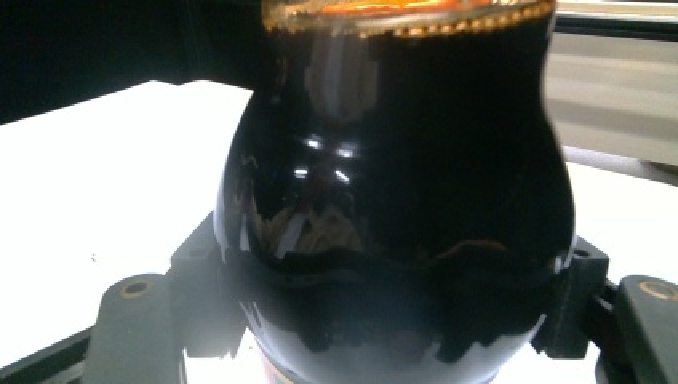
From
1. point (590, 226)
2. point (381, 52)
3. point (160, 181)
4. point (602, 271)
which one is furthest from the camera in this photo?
point (160, 181)

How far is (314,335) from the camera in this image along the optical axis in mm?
60

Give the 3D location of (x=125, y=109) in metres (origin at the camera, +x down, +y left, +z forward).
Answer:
(-0.128, 0.333, 0.540)

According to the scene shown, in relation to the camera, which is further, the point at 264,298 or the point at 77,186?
the point at 77,186

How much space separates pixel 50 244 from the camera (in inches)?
11.28

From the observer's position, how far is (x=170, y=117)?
515mm

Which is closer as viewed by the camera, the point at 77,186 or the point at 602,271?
the point at 602,271

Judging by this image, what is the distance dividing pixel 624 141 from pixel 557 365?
1255 millimetres

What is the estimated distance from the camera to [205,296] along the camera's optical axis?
7.2 centimetres

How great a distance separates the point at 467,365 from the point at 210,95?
0.616m

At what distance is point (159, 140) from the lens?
1.481 ft

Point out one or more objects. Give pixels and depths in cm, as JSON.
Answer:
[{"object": "bottle", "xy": [400, 175], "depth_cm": 5.1}]

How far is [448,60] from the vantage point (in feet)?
0.153

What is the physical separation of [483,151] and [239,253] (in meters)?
0.046

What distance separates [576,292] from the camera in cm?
7.4

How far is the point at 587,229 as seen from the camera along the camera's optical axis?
30.9cm

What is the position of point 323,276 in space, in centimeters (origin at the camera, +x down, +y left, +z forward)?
(1.4, 0.2, 5.6)

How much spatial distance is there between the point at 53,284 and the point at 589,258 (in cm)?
32.1
